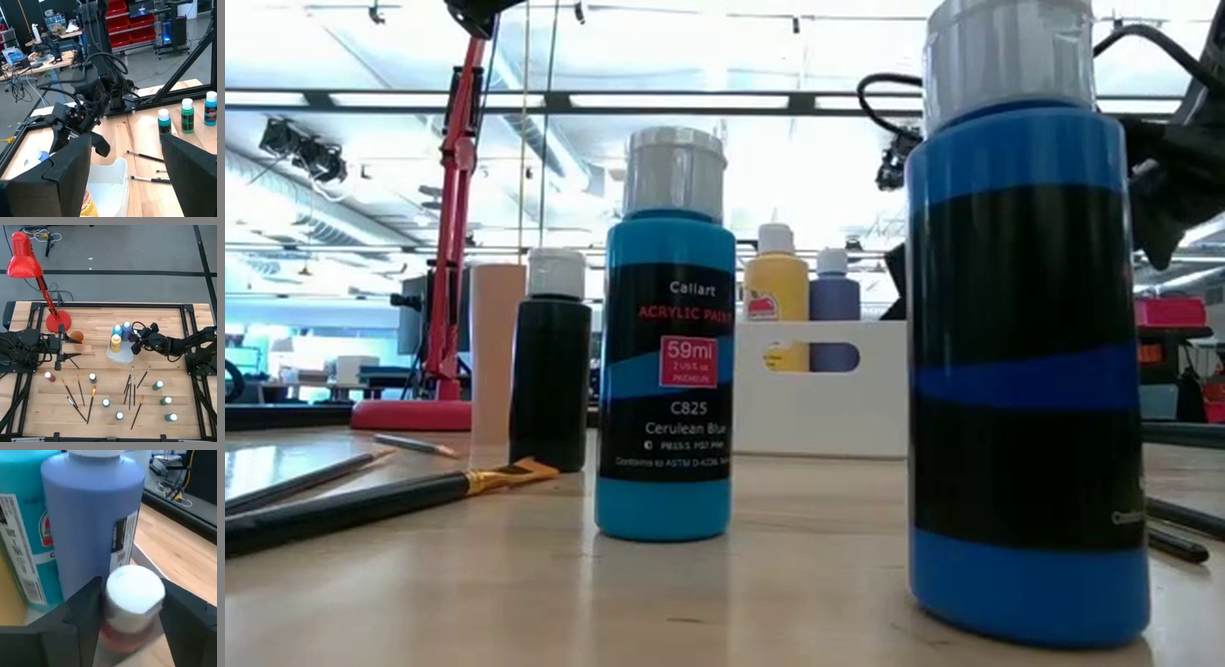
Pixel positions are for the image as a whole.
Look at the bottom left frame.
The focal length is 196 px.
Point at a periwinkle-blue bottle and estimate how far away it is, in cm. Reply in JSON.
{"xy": [94, 516], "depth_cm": 8.4}
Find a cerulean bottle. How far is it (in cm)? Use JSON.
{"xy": [22, 540], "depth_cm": 11.8}
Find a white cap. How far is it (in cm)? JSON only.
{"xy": [133, 594], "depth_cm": 8.8}
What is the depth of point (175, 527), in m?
0.31
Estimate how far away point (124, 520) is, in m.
0.09
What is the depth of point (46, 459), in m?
0.09
